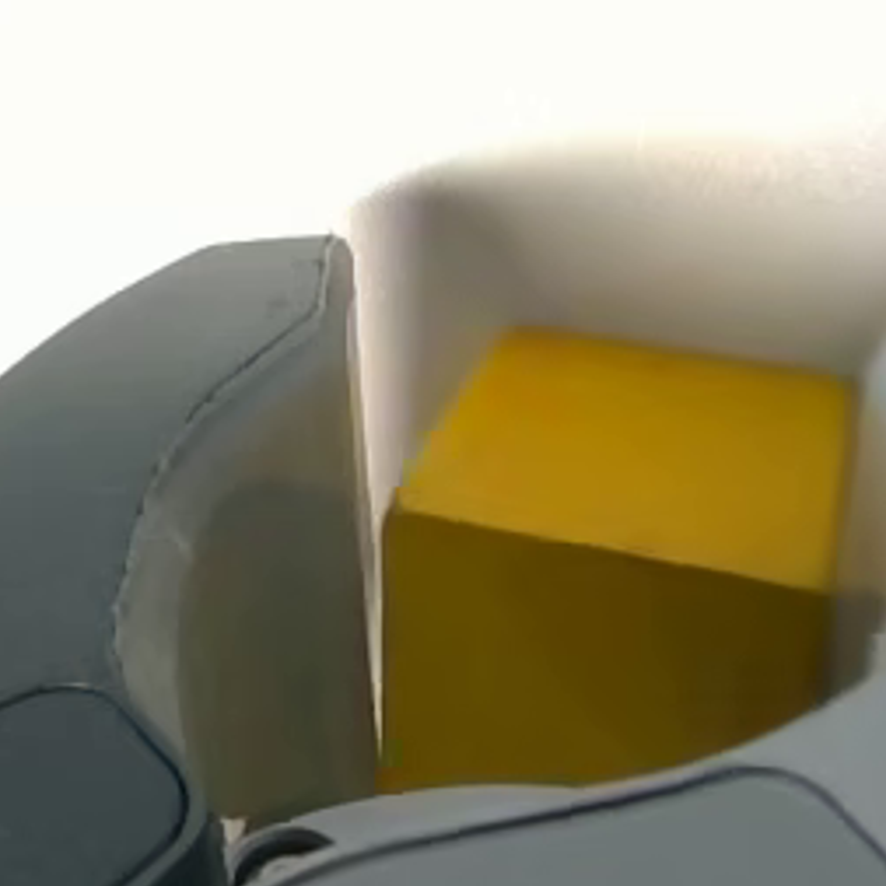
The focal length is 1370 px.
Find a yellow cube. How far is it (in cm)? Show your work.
Position in the image: (614, 513)
Endpoints: (385, 551), (827, 600)
Span in the image = √((827 − 385)² + (600 − 551)²) = 445 px
True span ≈ 4.0 cm
Depth = focal length × true span / span in the image = 1370 × 4.0 / 445 = 12.3 cm
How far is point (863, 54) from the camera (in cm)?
13.1
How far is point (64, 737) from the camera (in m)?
0.07
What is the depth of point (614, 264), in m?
0.15
